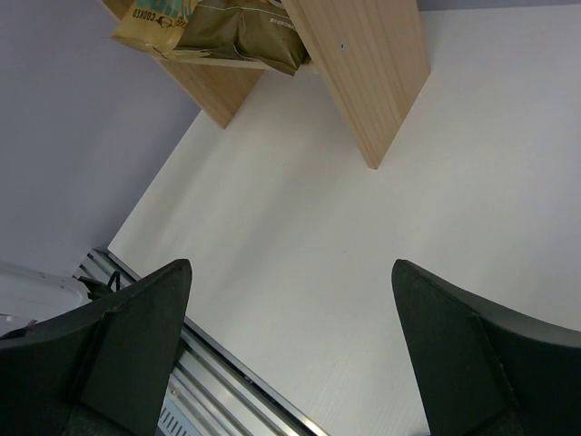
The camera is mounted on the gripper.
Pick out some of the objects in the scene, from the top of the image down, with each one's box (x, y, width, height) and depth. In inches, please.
1. brown snack bag: [173, 0, 135, 75]; 15.4 in
2. brown snack bag: [112, 0, 86, 58]; 20.4 in
3. wooden shelf: [103, 0, 326, 169]; 17.7 in

